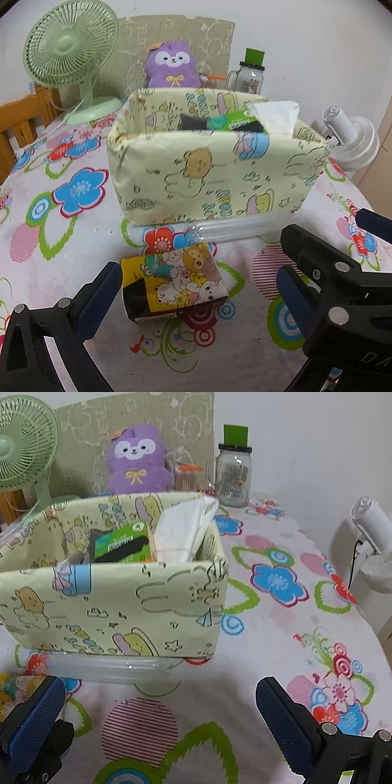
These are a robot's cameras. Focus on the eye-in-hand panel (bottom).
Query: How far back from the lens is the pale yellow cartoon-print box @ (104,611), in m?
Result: 0.149 metres
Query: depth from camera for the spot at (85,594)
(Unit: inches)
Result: 5.3 inches
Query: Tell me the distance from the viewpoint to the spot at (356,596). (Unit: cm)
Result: 88.6 centimetres
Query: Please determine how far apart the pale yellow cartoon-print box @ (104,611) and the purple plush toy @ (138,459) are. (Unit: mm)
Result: 412 millimetres
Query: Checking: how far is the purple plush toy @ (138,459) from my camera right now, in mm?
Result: 430 millimetres
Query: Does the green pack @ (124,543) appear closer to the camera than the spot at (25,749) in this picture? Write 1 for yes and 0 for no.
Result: 0
